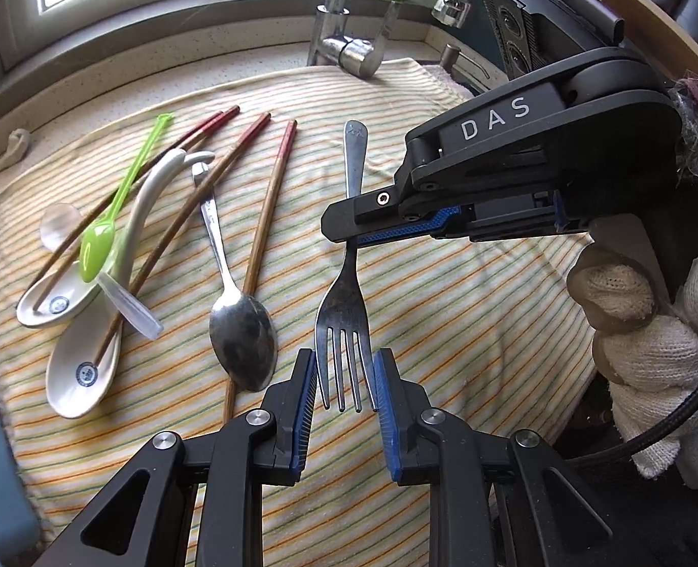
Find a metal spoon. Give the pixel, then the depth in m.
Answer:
(239, 324), 0.146 m

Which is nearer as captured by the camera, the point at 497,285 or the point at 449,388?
the point at 449,388

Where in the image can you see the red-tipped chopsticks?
(264, 223)

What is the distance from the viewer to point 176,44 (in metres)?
0.269

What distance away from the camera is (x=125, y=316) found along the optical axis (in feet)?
0.411

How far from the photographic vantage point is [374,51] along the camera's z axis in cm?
25.8

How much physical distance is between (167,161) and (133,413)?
0.140 m

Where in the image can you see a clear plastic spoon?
[132,307]

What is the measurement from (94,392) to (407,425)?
0.482ft

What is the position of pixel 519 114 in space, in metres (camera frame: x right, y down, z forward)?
(0.043, -0.042, 0.062)

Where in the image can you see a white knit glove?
(656,340)

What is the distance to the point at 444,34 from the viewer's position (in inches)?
17.64

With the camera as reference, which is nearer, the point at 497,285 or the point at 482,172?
the point at 482,172

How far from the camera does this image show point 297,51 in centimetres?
36.2

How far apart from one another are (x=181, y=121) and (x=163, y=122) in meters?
0.017

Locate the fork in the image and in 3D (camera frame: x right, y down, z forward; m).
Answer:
[345,294], at (-0.001, 0.005, 0.130)

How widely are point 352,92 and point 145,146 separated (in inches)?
7.68

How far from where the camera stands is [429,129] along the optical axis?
0.282ft

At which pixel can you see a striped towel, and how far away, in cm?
(452, 305), 18.2 cm

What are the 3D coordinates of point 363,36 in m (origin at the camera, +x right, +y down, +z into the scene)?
(0.028, -0.431, 0.419)

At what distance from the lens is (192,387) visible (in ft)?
0.442

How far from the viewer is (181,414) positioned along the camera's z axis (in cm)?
12.8
